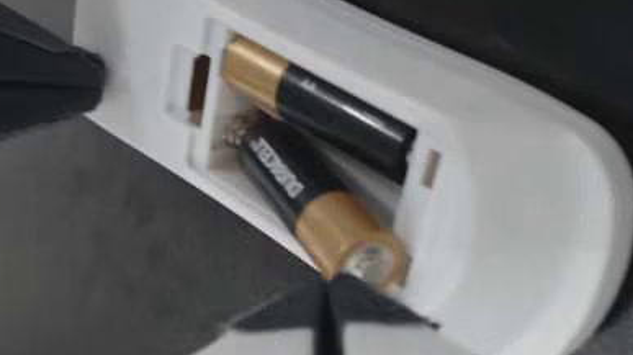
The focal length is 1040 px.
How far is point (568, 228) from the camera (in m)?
0.168
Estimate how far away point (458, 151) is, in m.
0.168
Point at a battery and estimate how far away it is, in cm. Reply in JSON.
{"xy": [337, 231], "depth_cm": 18.2}
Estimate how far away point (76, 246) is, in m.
0.303
